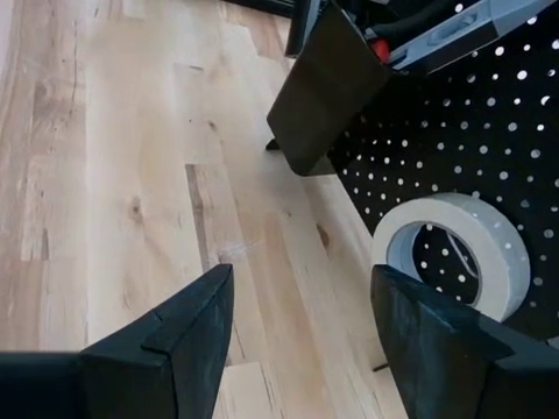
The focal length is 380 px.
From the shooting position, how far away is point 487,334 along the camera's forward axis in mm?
66

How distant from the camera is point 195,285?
87mm

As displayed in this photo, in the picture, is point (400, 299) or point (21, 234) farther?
point (21, 234)

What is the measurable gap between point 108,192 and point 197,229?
0.083m

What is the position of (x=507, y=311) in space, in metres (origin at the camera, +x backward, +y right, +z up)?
(-0.269, 0.161, -0.072)

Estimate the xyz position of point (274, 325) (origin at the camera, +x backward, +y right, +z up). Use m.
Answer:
(-0.322, -0.005, -0.099)

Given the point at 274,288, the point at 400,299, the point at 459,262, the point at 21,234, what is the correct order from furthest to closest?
the point at 274,288 > the point at 459,262 > the point at 21,234 > the point at 400,299

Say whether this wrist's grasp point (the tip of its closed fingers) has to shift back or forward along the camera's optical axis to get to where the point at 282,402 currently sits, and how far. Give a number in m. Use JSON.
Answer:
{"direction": "forward", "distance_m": 0.180}

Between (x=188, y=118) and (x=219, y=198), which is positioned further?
(x=188, y=118)

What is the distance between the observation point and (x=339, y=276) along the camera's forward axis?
1.244 feet

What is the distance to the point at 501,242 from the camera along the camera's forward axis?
0.865ft

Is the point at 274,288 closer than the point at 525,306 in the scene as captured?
No

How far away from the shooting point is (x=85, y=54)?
1.311 feet

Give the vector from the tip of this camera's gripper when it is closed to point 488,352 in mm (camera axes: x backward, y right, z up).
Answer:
(49, 26, -4)

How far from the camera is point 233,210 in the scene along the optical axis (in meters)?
0.369

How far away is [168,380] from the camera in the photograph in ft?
0.182

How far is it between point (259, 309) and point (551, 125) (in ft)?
0.832

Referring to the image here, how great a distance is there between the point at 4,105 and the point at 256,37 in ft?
1.164

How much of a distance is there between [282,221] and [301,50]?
16.3 centimetres

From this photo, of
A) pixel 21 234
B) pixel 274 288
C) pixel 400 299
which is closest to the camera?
pixel 400 299

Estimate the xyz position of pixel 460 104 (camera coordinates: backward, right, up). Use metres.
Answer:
(-0.297, 0.141, 0.082)

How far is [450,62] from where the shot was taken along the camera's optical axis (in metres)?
0.276

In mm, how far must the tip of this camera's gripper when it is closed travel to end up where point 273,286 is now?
238

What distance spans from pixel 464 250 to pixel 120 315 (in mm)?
268

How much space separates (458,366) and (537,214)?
24.9cm

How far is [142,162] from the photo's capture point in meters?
0.355

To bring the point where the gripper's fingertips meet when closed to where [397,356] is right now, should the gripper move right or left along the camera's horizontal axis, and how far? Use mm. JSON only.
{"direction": "right", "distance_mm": 21}
